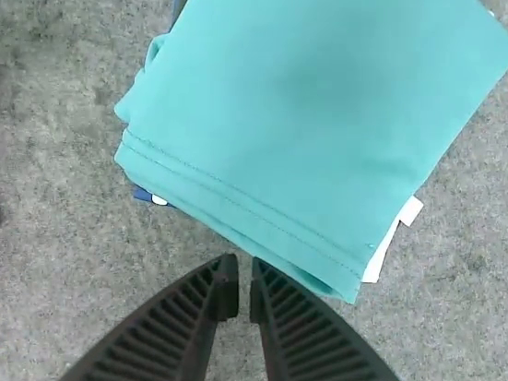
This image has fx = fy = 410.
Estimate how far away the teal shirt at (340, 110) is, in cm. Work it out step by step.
Physical size ≈ 14.0 cm
Edges: (185, 7), (431, 170)
Apparent size = √((431 - 185)² + (170 - 7)²) = 295 px
Depth = focal length · physical size / apparent size = 410 · 14.0 / 295 = 19.5 cm
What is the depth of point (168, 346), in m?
0.092
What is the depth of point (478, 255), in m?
0.293
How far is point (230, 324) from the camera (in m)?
0.280
